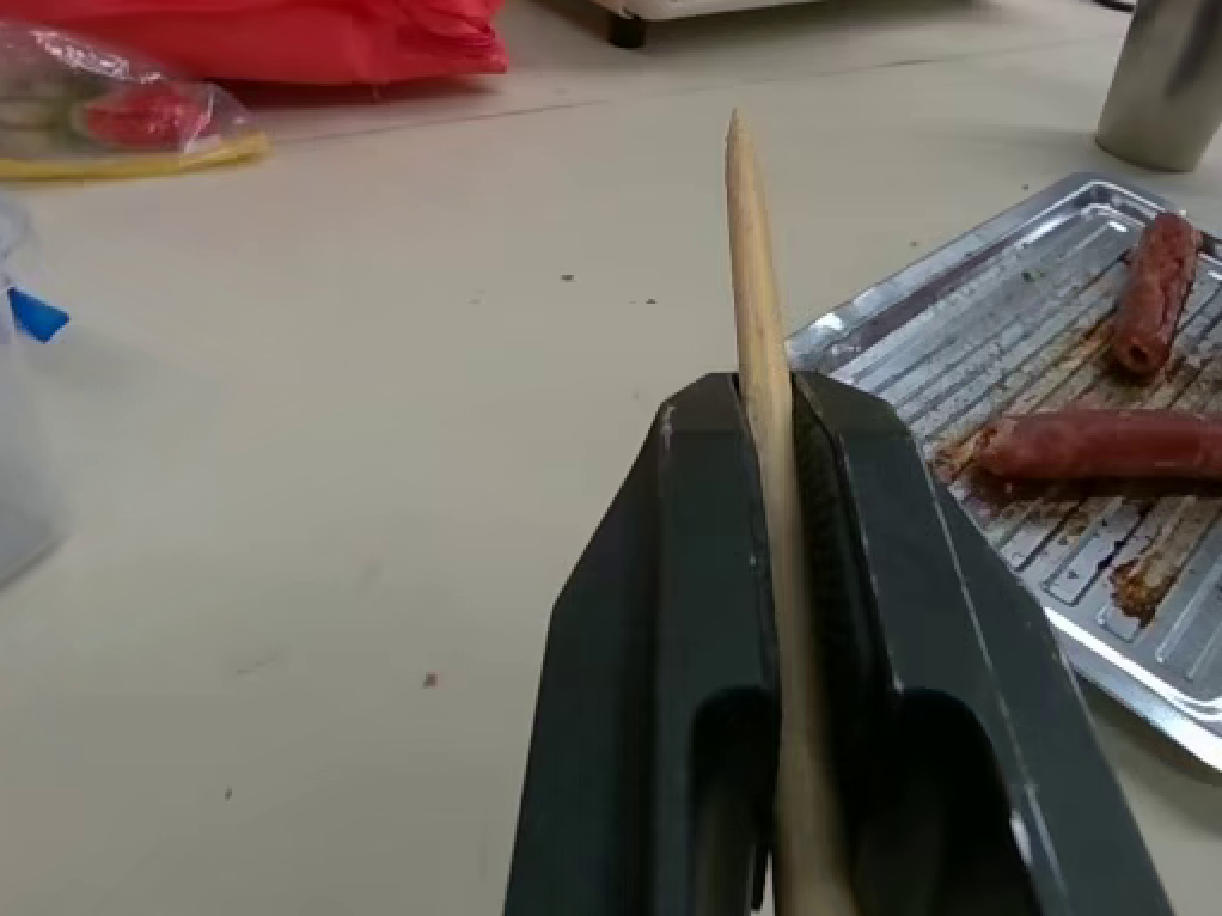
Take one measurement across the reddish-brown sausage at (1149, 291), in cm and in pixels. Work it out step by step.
Physical size ≈ 1.7 cm
Edges: (1128, 285), (1185, 303)
Size in the image = sqrt((1185 - 1128)^2 + (303 - 285)^2) = 60 px
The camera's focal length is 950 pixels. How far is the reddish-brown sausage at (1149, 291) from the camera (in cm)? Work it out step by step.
Depth = focal length * physical size / size in the image = 950 * 1.7 / 60 = 26.9 cm
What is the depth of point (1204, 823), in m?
0.162
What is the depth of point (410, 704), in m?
0.156
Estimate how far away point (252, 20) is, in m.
0.314
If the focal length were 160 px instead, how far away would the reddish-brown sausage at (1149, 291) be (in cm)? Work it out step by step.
Depth = focal length * physical size / size in the image = 160 * 1.7 / 60 = 4.5 cm
